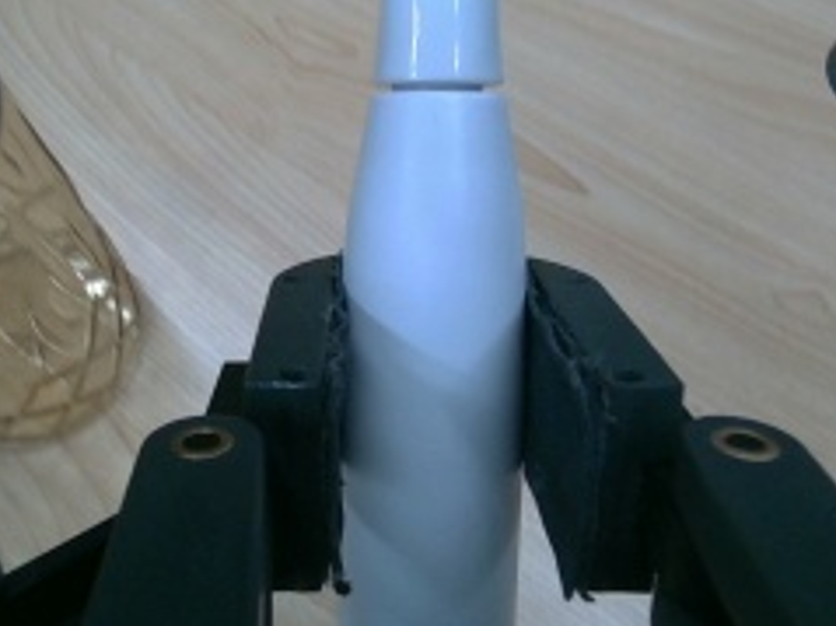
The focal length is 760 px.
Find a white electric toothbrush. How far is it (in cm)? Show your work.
Location: (435, 257)
Opposite edges: (344, 272), (522, 273)
Size in the image = sqrt((522 - 344)^2 + (273 - 272)^2) = 178 px
Physical size: about 2.1 cm
Depth = focal length * physical size / size in the image = 760 * 2.1 / 178 = 9.0 cm
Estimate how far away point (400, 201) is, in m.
0.09
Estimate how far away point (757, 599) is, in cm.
5.4
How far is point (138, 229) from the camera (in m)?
0.25
